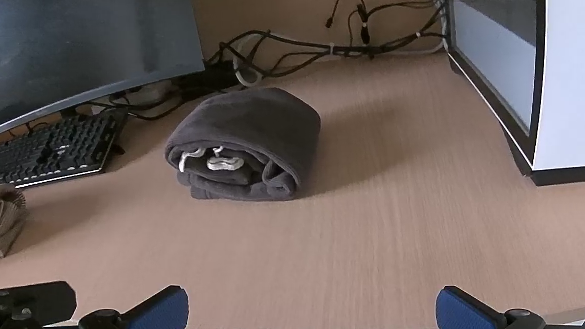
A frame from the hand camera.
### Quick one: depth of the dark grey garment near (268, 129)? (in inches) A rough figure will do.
The depth is 15in.

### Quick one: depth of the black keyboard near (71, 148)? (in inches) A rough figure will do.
The depth is 21in.

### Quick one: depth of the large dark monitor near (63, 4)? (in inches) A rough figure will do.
The depth is 18in.

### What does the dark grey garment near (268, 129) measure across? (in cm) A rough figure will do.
roughly 16cm

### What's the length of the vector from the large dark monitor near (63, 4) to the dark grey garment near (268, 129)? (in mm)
Straight line: 425mm.

